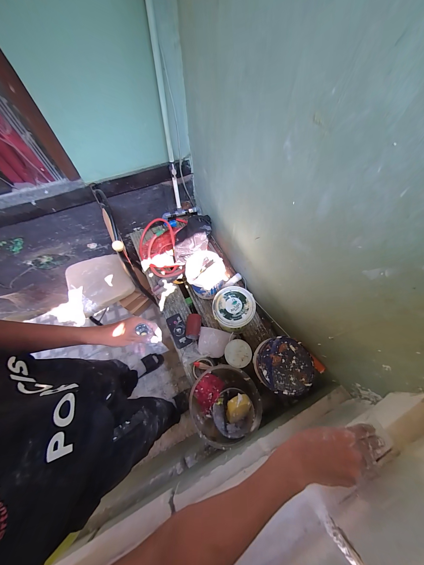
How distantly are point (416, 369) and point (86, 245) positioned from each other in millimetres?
1484

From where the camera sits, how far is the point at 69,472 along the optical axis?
25.9cm

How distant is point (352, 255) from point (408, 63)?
27.9cm

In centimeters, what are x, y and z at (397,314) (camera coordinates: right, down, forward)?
(35.8, 6.1, 37.0)

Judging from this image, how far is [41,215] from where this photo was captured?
0.93 metres

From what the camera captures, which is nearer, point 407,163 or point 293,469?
point 407,163

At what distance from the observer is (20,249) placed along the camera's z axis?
1.02 meters

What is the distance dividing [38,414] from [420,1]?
63.9 cm

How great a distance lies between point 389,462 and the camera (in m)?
0.33

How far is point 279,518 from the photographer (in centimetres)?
30.4

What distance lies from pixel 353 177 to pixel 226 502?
22.14 inches

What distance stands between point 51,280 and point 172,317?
3.088 ft

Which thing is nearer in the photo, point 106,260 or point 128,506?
point 128,506

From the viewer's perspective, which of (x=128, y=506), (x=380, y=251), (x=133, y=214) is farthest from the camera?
(x=133, y=214)

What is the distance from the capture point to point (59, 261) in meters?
1.20

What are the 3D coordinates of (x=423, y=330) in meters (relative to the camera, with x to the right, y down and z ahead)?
(0.372, 0.084, 0.338)

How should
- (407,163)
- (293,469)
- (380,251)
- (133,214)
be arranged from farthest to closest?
1. (133,214)
2. (380,251)
3. (293,469)
4. (407,163)

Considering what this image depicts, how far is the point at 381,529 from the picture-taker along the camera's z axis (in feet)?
0.81

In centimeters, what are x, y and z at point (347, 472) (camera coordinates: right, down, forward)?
(19.3, 27.1, 27.5)

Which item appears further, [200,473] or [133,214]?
[133,214]

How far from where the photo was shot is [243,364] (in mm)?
755

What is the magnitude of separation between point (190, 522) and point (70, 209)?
120.1 centimetres

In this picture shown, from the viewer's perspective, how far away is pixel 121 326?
451 millimetres
